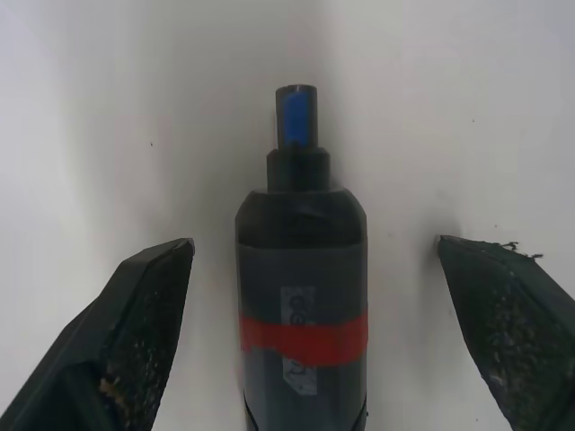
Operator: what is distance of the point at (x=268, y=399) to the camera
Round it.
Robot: 0.09 m
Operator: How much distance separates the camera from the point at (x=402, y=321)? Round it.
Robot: 0.11 m
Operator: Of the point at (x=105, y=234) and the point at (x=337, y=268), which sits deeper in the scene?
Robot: the point at (x=105, y=234)
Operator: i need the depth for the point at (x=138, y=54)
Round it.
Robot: 0.10 m
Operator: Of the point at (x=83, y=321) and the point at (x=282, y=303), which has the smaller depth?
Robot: the point at (x=83, y=321)
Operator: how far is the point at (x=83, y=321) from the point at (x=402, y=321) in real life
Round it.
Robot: 0.08 m
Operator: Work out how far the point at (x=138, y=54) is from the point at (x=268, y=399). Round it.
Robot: 0.10 m
